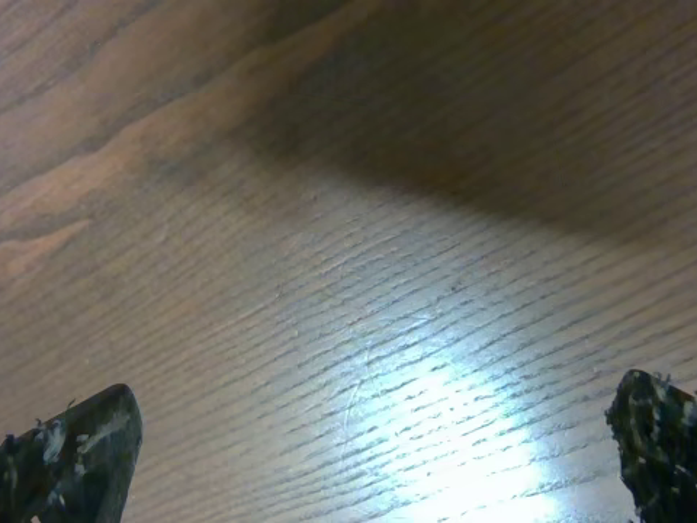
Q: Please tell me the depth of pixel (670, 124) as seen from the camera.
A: Roughly 132 mm
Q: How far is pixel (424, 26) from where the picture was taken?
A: Roughly 140 mm
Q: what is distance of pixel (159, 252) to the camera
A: Roughly 171 mm
